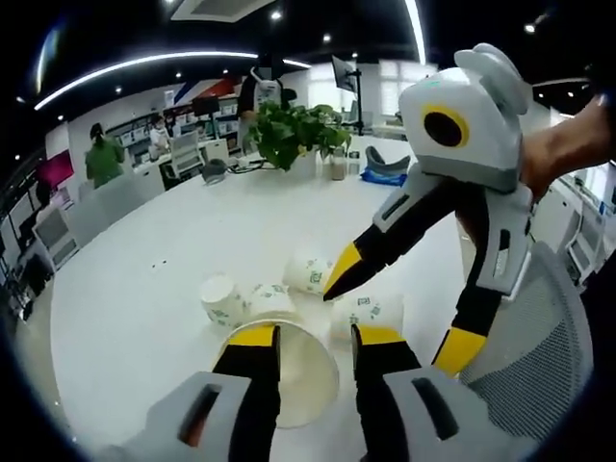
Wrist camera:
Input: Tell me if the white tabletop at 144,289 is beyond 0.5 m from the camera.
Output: no
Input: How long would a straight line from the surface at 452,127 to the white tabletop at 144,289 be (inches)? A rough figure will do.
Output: 21
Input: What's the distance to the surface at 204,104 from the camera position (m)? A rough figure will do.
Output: 3.06
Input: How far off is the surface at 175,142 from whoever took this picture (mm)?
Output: 2183
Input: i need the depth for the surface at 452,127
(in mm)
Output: 74
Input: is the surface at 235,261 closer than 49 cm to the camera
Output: yes
